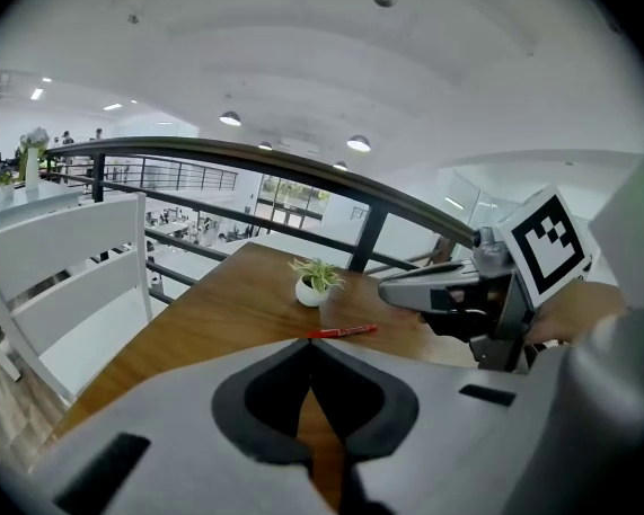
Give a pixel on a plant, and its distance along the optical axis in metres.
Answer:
(314, 285), 0.267 metres

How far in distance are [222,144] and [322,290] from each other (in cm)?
53.9

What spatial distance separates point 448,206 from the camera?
300.4 centimetres

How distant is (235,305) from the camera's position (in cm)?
23.9

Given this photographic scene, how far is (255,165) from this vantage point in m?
0.463

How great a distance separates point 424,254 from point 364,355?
2578mm

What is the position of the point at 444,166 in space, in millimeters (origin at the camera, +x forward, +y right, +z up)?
(2351, 2106, 1523)

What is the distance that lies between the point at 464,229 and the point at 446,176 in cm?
325.3

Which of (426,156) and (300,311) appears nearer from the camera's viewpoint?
(300,311)

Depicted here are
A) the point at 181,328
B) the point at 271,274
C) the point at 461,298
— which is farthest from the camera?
the point at 271,274

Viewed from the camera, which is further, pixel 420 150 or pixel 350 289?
pixel 420 150

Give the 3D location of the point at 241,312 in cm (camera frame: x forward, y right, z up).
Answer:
(23.3, -12.0, -8.4)

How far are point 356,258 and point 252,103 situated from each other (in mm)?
4912

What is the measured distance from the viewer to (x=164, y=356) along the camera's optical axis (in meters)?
0.124

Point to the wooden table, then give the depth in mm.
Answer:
(230,301), 242 mm

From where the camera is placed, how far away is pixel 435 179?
2765 millimetres

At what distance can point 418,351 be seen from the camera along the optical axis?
274 mm

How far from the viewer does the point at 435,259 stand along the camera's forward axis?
220.2cm

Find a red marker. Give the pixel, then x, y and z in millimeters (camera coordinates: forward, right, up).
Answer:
[342, 331], at (257, 33, -118)

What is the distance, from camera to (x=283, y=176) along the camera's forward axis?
0.486 m
